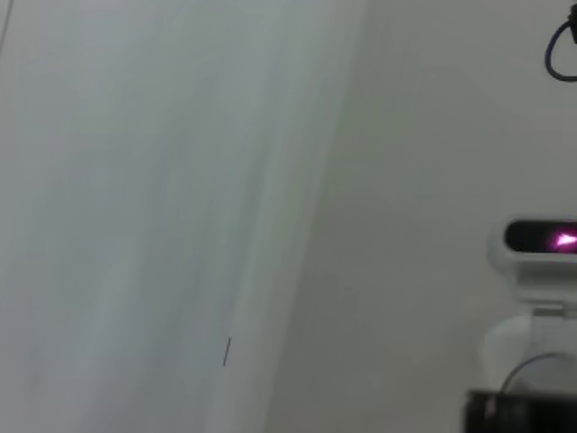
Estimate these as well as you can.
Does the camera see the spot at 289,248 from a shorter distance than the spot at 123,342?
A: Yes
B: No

B

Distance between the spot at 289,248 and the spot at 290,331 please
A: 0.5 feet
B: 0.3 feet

A

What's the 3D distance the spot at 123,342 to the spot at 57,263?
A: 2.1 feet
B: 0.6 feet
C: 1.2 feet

B

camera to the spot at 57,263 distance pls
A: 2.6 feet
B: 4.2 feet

A

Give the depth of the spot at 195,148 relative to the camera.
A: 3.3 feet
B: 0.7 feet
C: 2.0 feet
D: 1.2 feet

A

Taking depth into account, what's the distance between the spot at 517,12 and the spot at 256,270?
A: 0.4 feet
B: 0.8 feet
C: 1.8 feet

C

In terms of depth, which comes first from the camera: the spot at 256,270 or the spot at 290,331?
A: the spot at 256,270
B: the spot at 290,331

A

